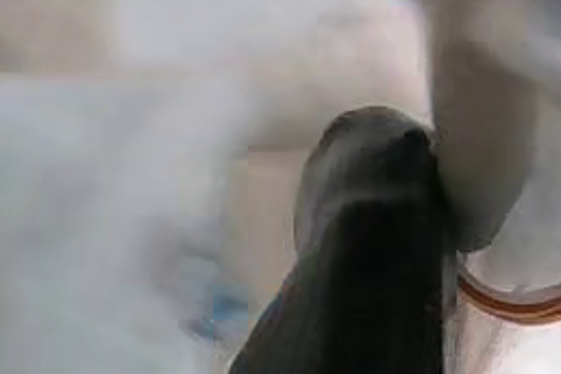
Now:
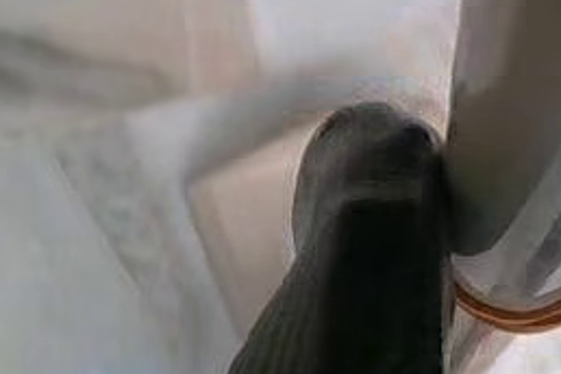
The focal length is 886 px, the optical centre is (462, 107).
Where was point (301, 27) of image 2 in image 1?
[160, 19]
